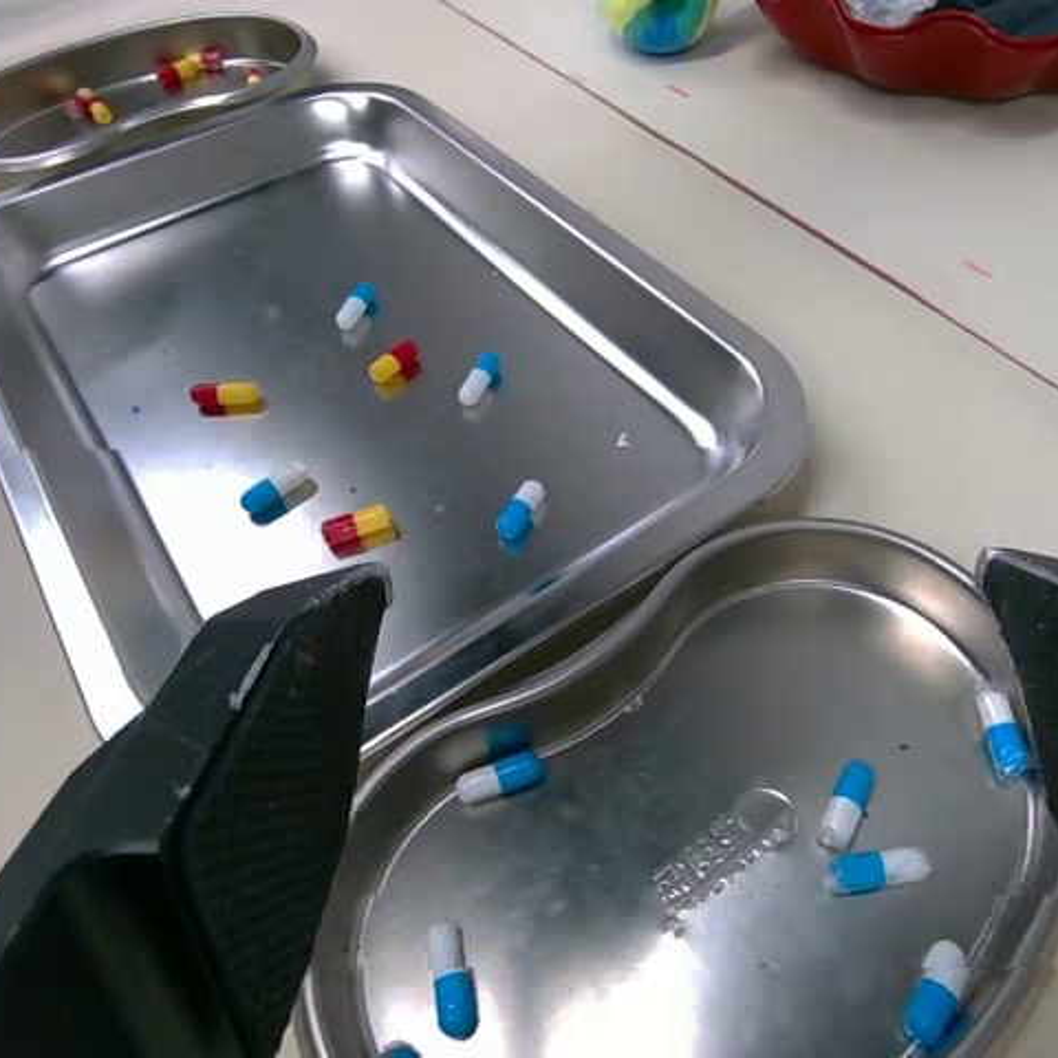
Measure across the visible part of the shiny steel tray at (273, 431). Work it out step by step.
Real span ~ 20.6 cm
Edge pixels: (22, 536), (661, 270)
Span in pixels = sqrt((661 - 22)**2 + (536 - 270)**2) = 692 px
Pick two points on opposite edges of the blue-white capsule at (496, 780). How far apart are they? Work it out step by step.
Real span ~ 2.1 cm
Edge pixels: (457, 795), (544, 762)
Span in pixels = sqrt((544 - 457)**2 + (795 - 762)**2) = 93 px
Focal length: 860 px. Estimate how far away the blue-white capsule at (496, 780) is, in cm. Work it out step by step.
Depth = focal length * real span / span in pixels = 860 * 2.1 / 93 = 19.4 cm
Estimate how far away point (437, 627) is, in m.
0.229
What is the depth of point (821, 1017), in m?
0.169
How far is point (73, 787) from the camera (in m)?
0.061
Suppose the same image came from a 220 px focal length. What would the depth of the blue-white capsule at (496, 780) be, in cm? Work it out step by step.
Depth = focal length * real span / span in pixels = 220 * 2.1 / 93 = 5.0 cm
